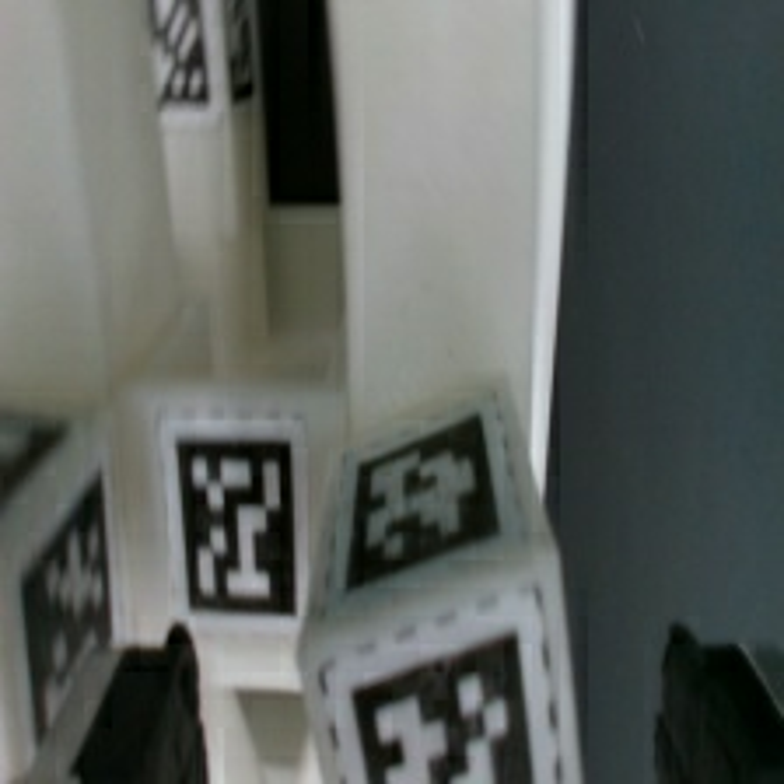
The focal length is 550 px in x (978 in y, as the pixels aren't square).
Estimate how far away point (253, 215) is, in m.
0.173
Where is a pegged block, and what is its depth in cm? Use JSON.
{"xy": [435, 645], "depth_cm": 6.6}
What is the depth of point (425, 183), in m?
0.087
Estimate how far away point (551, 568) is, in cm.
6.5
